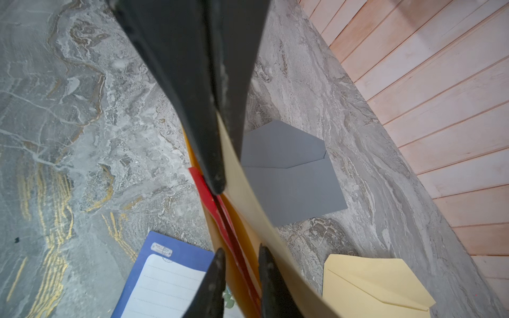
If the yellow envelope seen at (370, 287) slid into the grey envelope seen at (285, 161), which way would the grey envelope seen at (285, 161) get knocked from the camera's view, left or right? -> left
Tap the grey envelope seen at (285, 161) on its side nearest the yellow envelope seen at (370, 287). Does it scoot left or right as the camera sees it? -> left
